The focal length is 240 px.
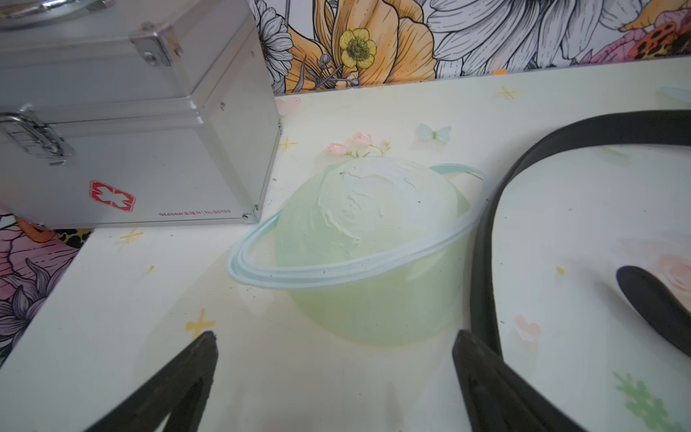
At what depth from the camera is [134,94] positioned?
0.140 meters

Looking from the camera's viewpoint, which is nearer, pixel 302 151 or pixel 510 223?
pixel 510 223

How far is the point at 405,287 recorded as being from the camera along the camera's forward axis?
7.90 inches

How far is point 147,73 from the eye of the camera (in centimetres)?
13.2

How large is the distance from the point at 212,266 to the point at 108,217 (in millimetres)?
106

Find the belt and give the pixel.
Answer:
[482,243]

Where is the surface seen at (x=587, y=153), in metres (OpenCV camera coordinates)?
(0.285, -0.059, 0.276)

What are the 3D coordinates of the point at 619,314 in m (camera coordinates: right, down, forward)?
(0.207, 0.072, 0.178)

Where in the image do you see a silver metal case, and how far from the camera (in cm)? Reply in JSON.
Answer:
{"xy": [131, 149], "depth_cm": 16.8}

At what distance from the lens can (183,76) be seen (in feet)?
0.457

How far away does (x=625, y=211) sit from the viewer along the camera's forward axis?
0.227 metres

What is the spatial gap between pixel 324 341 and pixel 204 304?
0.350ft

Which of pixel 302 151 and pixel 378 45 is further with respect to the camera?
pixel 378 45

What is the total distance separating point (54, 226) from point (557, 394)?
43.5cm

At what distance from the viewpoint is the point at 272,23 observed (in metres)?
0.354

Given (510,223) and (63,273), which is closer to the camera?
(510,223)

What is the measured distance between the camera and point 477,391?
3.41 inches

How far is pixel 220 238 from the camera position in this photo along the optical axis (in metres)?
0.241

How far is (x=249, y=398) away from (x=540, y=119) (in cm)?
42.7
